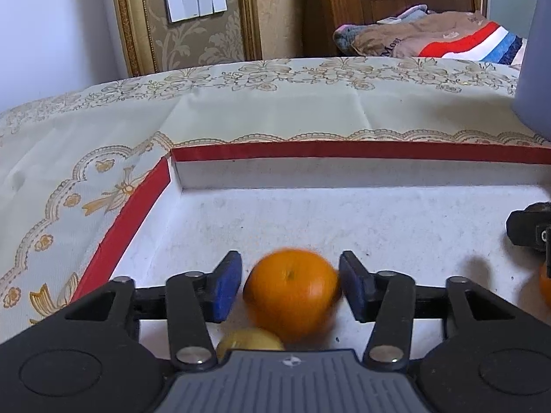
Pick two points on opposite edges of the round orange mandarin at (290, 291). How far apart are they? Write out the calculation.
True span ≈ 3.8 cm
Edge pixels: (250, 271), (331, 312)
Apparent span = √((331 - 250)² + (312 - 271)²) = 91 px
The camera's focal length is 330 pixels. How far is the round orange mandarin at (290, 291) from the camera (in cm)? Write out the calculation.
Distance = focal length · true span / apparent span = 330 · 3.8 / 91 = 13.8 cm
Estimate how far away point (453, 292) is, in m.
0.085
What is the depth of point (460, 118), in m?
0.311
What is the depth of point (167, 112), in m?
0.356
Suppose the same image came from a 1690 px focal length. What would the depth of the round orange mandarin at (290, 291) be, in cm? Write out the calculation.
Distance = focal length · true span / apparent span = 1690 · 3.8 / 91 = 70.6 cm
